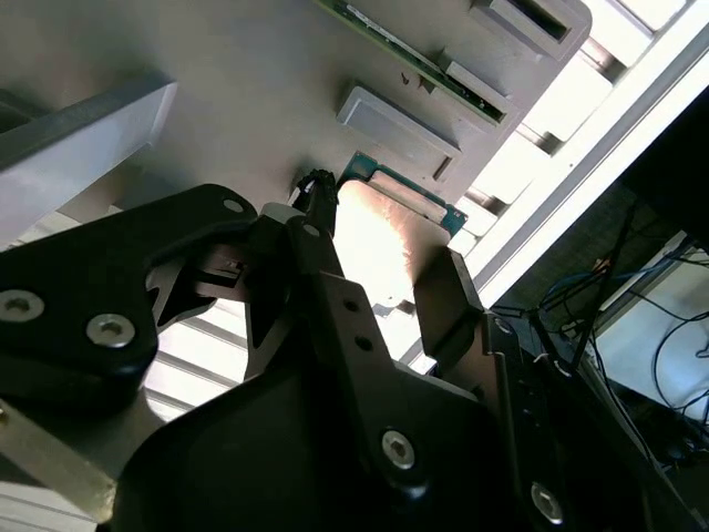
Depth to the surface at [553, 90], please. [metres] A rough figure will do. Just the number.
0.20
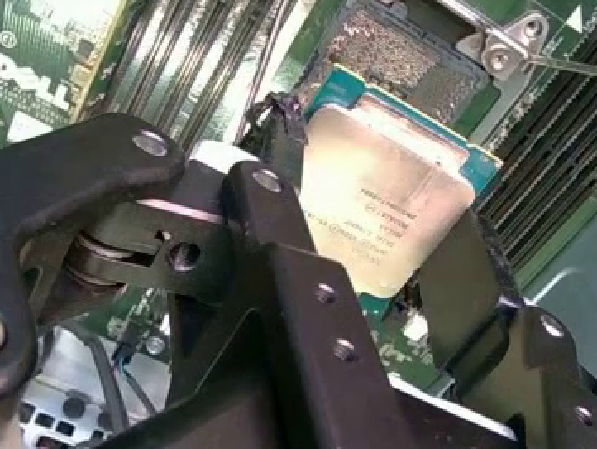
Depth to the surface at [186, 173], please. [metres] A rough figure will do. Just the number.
0.12
